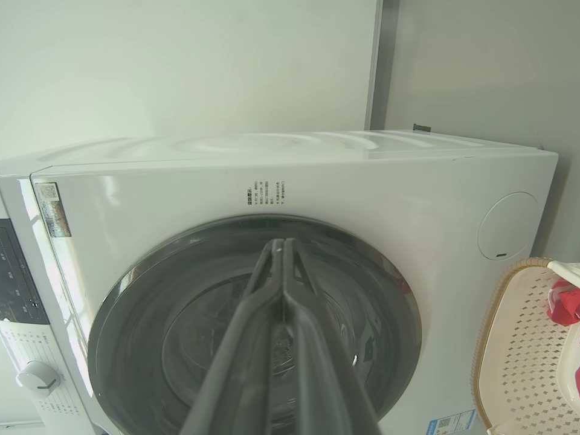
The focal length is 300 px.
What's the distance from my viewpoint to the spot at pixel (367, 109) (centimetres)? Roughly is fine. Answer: 106 centimetres
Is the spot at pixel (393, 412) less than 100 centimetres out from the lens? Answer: yes
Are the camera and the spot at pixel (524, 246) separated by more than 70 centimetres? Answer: no
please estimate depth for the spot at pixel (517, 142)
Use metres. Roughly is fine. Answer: 0.53 metres
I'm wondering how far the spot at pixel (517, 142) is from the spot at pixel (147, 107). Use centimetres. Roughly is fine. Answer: 98 centimetres
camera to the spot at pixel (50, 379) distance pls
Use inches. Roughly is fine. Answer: 18 inches
